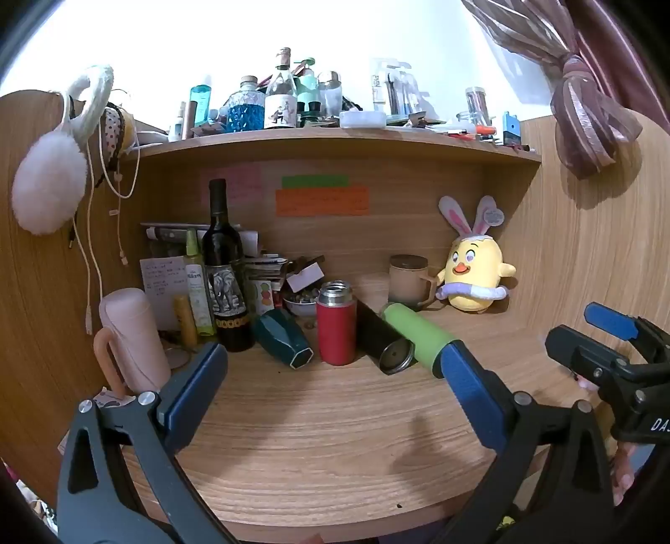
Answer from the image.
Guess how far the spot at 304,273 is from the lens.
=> 52.5 cm
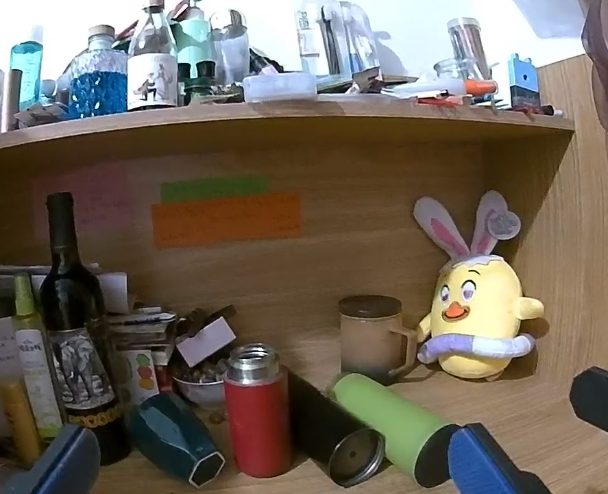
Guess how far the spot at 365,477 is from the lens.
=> 36.2 cm
